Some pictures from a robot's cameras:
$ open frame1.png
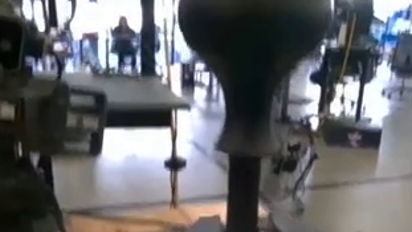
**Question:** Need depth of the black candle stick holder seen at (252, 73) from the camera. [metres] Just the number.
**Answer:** 0.08

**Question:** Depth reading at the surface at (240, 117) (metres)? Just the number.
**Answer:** 0.09

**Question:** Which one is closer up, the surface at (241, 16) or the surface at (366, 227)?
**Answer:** surface at (241, 16)

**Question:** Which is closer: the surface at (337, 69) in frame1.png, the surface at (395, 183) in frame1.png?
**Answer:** surface at (395, 183) in frame1.png

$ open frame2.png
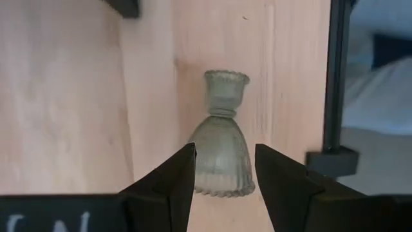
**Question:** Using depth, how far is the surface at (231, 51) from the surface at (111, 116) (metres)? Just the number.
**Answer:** 0.12

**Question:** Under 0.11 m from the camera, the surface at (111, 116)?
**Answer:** No.

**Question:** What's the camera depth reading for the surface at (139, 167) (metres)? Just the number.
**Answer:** 0.20

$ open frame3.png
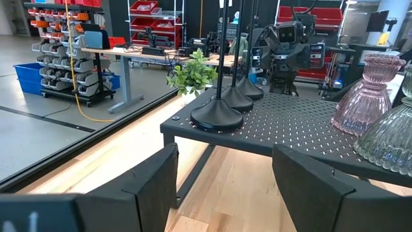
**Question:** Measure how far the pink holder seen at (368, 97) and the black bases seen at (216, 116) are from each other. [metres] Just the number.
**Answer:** 0.19

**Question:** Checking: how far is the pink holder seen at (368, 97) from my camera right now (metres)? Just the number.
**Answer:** 0.25

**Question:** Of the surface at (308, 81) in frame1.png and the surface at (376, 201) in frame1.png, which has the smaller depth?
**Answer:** surface at (376, 201) in frame1.png

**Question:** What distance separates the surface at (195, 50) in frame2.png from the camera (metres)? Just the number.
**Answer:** 0.19

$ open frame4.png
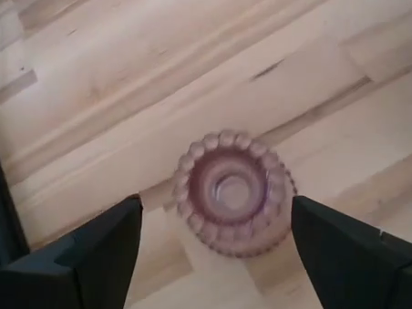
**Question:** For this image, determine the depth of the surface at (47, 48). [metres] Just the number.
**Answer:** 0.23

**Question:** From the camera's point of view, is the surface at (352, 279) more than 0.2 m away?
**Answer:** No.

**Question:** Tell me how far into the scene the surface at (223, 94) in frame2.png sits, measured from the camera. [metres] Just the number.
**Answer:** 0.18

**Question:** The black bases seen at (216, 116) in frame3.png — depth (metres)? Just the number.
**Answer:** 0.25

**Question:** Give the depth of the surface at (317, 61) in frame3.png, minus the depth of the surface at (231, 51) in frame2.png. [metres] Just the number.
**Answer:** 0.31

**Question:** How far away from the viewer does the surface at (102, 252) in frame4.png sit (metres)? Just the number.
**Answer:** 0.07

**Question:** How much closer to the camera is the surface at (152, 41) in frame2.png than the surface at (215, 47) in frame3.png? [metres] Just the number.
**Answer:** 2.16

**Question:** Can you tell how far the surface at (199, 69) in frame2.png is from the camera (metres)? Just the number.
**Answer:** 0.19

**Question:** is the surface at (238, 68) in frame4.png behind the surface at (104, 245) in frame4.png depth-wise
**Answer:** Yes.

